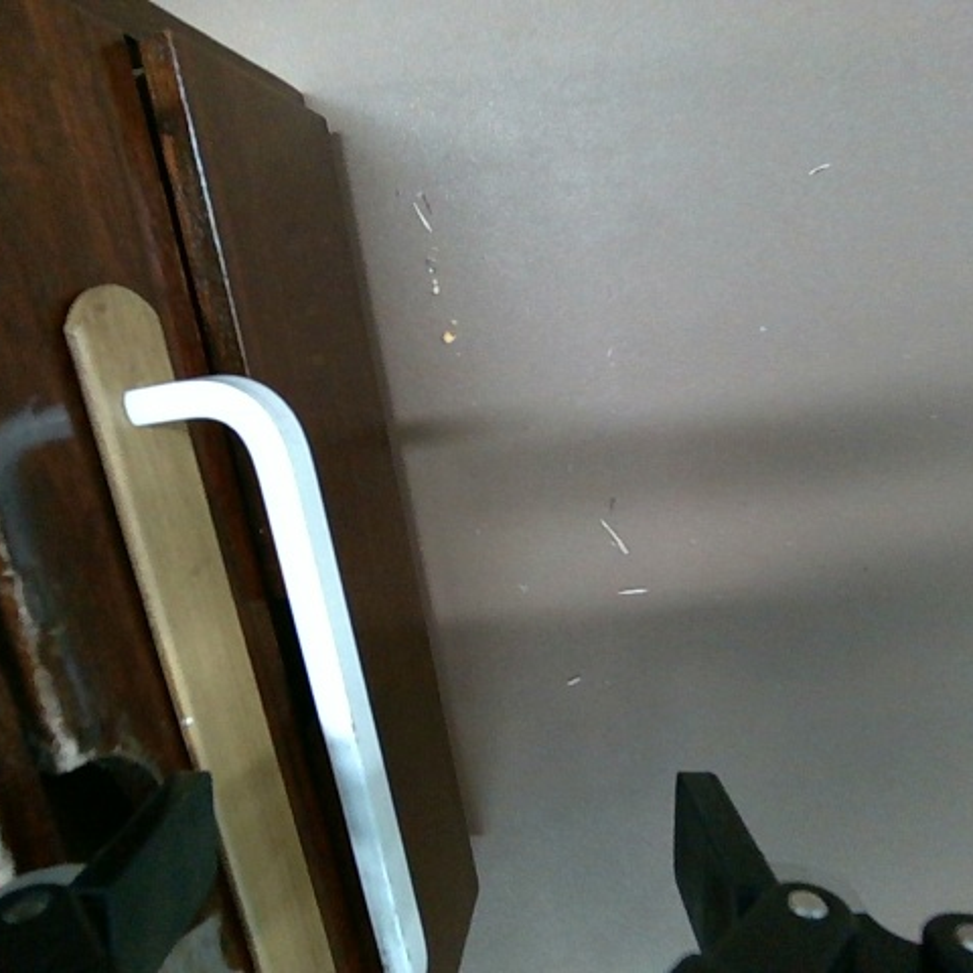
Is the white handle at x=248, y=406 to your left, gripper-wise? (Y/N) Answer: Y
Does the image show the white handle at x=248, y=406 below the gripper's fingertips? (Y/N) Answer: N
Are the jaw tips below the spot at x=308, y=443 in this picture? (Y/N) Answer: Y
